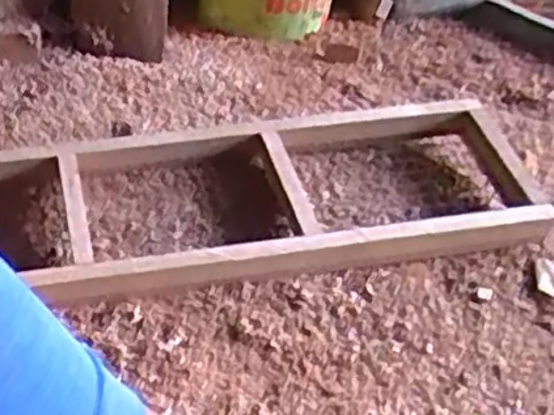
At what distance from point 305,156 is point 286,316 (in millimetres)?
197

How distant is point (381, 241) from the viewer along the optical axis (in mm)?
715

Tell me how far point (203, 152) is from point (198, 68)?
0.171 meters

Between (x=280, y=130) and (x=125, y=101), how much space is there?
0.562 feet

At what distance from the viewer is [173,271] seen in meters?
0.666

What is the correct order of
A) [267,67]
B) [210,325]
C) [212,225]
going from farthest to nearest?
[267,67] → [212,225] → [210,325]

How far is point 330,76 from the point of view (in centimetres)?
96.0

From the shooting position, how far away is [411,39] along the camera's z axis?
42.77 inches

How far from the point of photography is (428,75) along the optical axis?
100.6 centimetres

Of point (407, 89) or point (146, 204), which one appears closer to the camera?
point (146, 204)

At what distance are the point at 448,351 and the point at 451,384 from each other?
3.2cm

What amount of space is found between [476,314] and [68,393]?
1.740ft

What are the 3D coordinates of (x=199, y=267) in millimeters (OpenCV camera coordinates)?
(-64, 49, 670)

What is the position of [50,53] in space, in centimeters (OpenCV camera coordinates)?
(-24.4, -16.7, 85.7)

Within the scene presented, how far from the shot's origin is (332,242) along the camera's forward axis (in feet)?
2.309

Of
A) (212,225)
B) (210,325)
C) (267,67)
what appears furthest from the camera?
(267,67)

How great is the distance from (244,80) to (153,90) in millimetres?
117

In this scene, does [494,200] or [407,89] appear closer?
[494,200]

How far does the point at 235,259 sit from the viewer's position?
67.6 cm

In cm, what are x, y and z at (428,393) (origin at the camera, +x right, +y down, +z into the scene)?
(11.4, 14.2, 65.1)

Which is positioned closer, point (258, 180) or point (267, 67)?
point (258, 180)

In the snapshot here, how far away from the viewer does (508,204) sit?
0.767 meters

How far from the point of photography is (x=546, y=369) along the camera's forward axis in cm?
68.7
